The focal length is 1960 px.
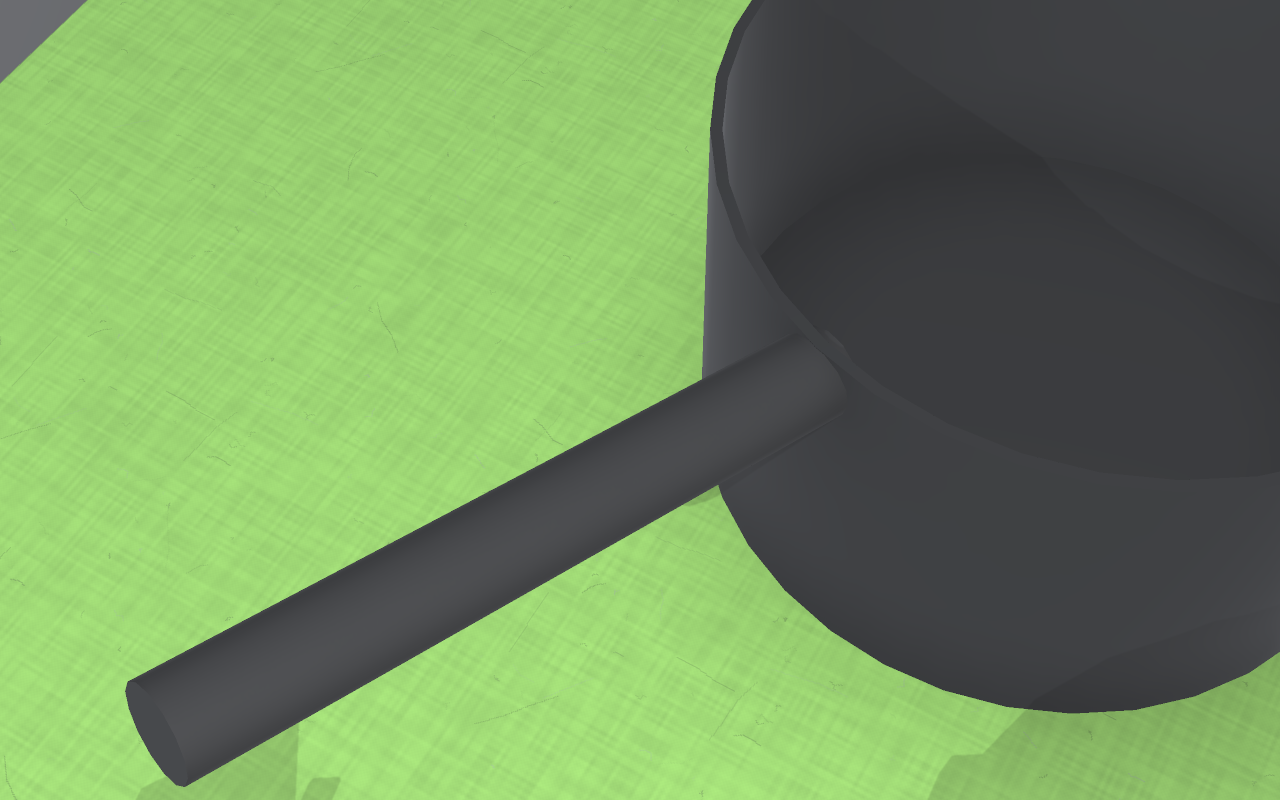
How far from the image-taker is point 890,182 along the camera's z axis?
0.610 metres

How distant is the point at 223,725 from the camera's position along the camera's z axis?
355mm

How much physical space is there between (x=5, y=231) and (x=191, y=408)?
91 millimetres

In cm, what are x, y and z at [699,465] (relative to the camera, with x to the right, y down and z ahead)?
(1.3, 1.4, 41.5)

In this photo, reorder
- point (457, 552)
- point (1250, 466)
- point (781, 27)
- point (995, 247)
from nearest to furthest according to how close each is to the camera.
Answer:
point (457, 552) < point (781, 27) < point (1250, 466) < point (995, 247)

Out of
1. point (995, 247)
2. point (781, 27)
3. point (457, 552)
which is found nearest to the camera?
point (457, 552)

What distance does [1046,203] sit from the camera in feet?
1.989

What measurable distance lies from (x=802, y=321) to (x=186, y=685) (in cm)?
16.2

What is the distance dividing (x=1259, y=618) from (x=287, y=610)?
0.248 metres

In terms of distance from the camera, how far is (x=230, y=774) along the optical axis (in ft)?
1.636

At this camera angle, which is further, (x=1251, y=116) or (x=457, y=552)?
(x=1251, y=116)

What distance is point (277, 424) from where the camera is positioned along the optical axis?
22.02 inches

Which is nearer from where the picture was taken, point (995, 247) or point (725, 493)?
point (725, 493)

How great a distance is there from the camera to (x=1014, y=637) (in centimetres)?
48.2

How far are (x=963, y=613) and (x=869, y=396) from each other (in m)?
0.077

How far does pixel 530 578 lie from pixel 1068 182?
0.287m

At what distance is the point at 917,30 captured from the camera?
565mm

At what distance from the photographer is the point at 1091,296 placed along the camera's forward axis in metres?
0.586

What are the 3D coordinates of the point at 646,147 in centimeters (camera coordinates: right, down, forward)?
(0.2, -8.0, 62.1)

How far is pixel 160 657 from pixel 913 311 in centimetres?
23.7

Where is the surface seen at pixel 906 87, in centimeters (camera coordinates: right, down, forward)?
(7.9, -9.3, 58.3)

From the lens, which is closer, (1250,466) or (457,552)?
(457,552)

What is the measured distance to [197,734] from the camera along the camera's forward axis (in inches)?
13.85
